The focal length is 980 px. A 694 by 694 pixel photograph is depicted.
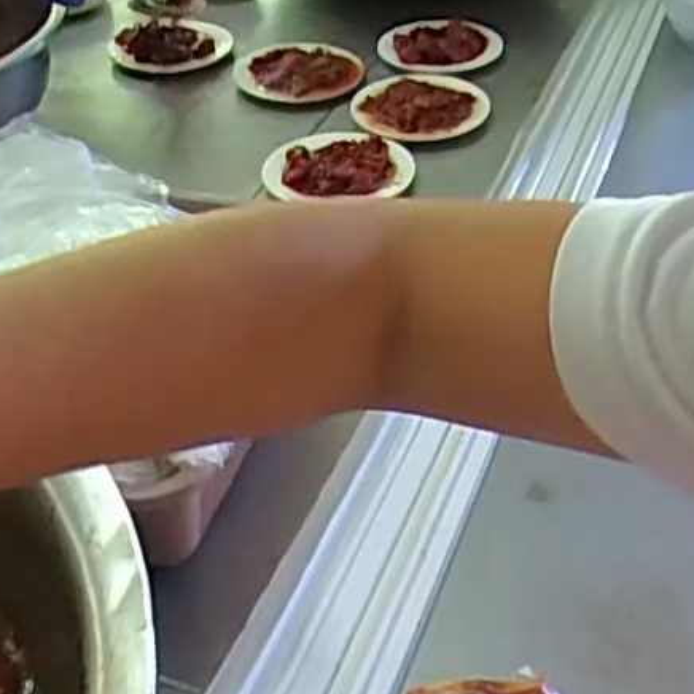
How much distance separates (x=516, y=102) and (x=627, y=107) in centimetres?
12.3

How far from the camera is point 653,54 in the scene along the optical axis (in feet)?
3.90

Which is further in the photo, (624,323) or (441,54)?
(441,54)

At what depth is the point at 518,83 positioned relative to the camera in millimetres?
1125

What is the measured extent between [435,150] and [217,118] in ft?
0.83

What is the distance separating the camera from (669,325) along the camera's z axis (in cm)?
25.8

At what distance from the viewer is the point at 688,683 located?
53.6 cm

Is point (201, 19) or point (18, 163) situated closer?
point (18, 163)

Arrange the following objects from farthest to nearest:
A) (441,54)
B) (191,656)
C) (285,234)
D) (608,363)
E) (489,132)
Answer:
1. (441,54)
2. (489,132)
3. (191,656)
4. (285,234)
5. (608,363)

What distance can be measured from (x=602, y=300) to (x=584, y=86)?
2.947ft

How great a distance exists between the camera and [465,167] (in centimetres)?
101.8

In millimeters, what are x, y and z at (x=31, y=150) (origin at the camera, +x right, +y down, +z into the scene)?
(-234, -146, 741)

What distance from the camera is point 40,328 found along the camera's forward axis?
24.6 centimetres

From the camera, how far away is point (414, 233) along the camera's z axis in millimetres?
307

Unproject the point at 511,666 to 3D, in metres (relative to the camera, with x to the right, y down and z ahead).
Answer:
(0.095, 0.183, 0.554)

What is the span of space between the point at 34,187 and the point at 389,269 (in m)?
0.50

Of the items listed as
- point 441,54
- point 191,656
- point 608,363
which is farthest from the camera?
point 441,54

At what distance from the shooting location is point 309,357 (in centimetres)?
28.9

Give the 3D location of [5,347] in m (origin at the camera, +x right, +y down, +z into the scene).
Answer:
(-0.083, 0.000, 0.241)

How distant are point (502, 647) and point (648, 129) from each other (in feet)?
2.50

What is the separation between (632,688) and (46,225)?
494 millimetres

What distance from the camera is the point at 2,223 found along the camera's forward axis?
71.3 centimetres

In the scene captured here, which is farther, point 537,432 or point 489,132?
point 489,132
